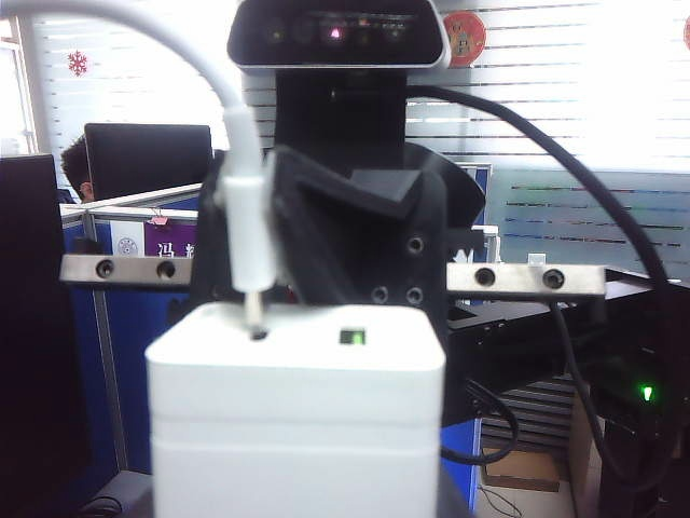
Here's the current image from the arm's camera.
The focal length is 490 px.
How much distance separates the camera from the surface at column 18, row 360? Reply in plain English. Answer: Looks like 0.47 m.
In terms of depth, which comes first from the camera: the surface at column 520, row 406 or the surface at column 214, row 138? Reply in plain English. Answer: The surface at column 214, row 138 is closer to the camera.
the depth at the surface at column 225, row 410? Reply in plain English. Answer: Roughly 0.09 m from the viewpoint.
